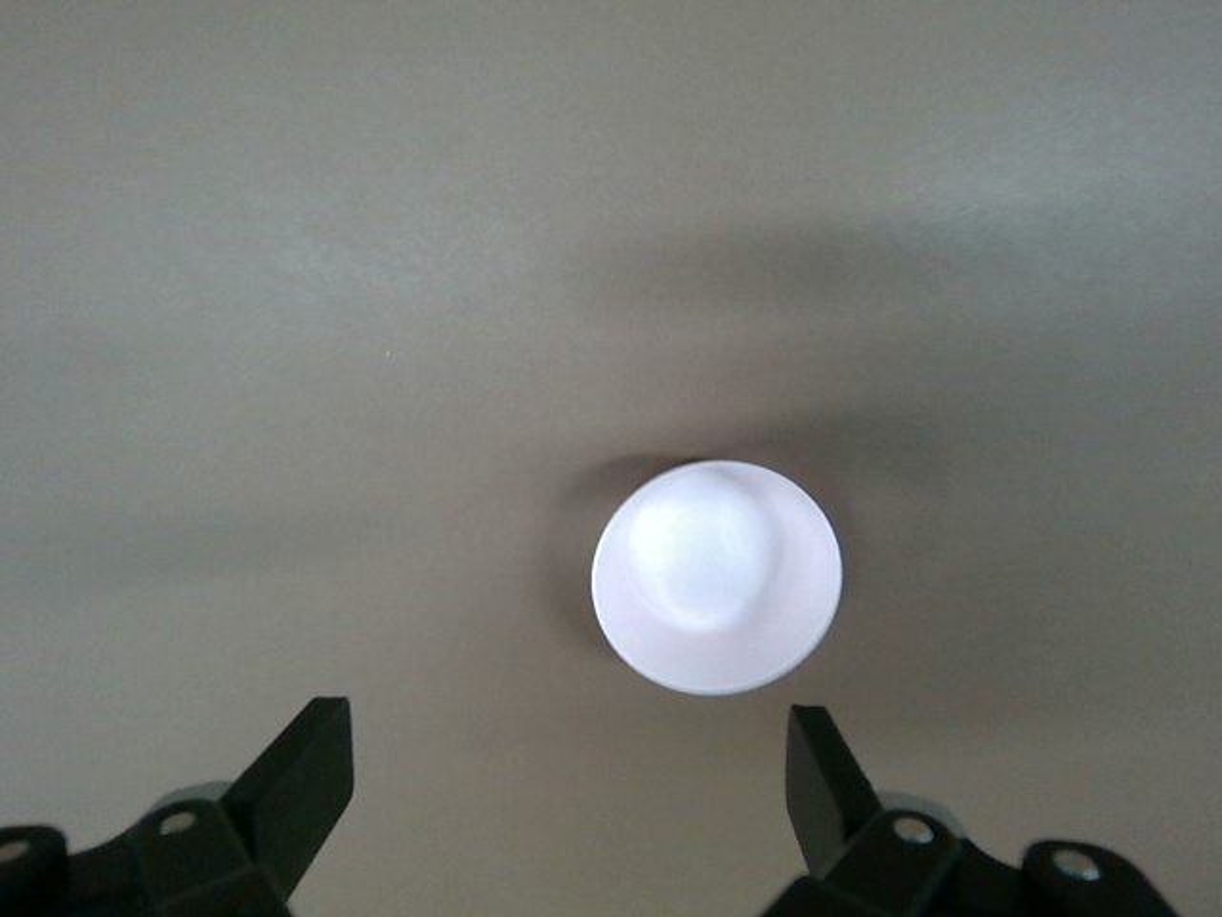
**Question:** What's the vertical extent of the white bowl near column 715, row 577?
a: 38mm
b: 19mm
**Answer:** a: 38mm

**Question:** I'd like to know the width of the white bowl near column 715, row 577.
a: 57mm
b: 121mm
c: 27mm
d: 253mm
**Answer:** b: 121mm

